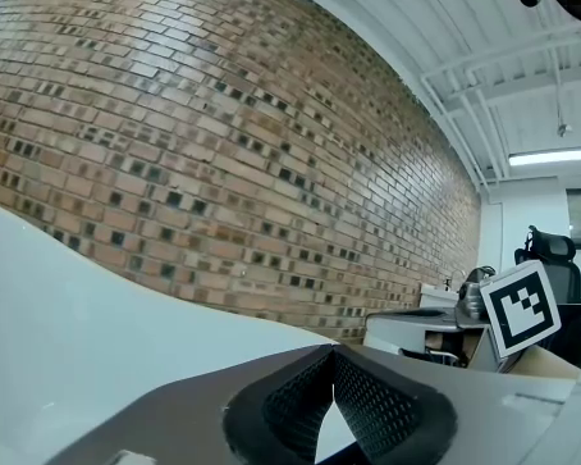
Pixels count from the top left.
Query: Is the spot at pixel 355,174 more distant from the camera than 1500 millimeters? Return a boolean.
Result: False
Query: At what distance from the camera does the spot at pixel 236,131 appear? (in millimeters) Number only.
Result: 704
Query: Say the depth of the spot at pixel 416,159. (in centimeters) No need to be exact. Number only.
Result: 126
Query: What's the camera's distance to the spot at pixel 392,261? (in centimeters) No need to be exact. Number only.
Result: 109
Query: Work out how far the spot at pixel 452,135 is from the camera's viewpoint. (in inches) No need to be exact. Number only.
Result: 65
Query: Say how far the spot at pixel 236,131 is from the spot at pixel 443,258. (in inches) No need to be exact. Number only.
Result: 75
